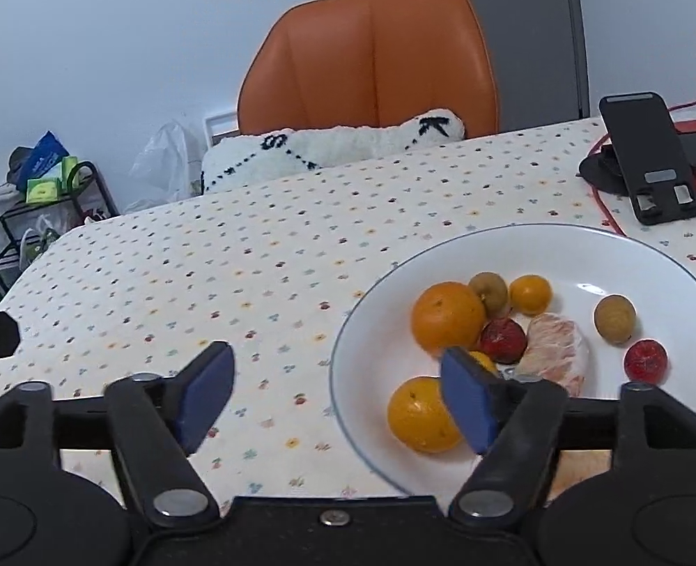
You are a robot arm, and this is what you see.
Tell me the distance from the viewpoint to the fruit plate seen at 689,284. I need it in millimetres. About 243 millimetres.
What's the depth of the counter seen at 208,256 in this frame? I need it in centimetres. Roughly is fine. It's about 47 centimetres away.
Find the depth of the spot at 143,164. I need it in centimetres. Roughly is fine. It's 156 centimetres away.
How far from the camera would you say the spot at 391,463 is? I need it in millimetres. Roughly 220 millimetres.
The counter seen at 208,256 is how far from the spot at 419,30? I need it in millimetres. ~522 millimetres
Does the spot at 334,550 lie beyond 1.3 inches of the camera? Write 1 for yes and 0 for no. 1
